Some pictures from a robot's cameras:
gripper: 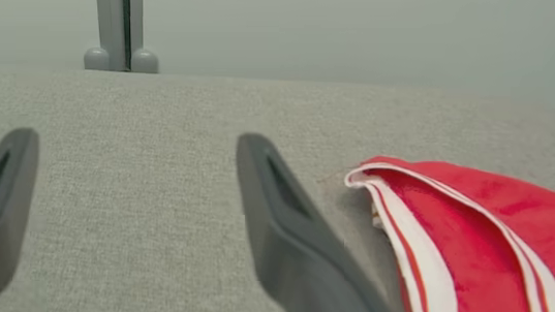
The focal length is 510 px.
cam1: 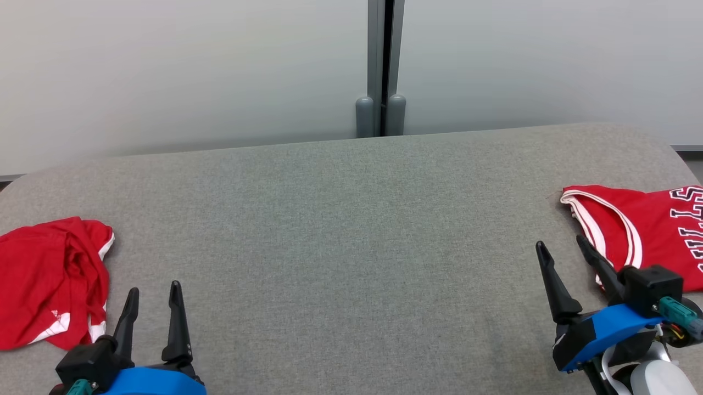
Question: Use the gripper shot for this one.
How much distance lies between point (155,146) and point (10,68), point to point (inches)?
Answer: 7.4

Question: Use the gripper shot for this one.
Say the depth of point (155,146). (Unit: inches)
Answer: 13.2

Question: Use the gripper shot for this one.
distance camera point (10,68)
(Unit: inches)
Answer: 16.2

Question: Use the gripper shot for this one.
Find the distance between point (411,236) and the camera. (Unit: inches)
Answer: 10.9

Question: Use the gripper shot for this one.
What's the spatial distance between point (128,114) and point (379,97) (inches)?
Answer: 8.2

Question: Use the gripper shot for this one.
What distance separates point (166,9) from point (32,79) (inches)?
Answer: 12.1

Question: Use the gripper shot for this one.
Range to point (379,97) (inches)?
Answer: 17.7

